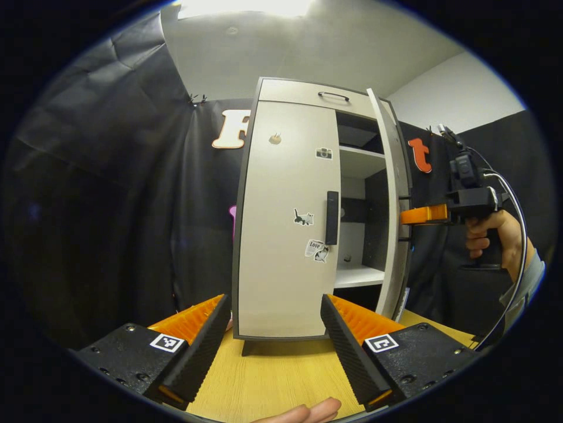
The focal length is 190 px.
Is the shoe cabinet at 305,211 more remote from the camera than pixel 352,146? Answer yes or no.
No

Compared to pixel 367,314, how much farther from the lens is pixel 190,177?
75.5 cm

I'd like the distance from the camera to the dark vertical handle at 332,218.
42.8 cm

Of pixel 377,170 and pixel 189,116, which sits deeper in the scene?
Pixel 189,116

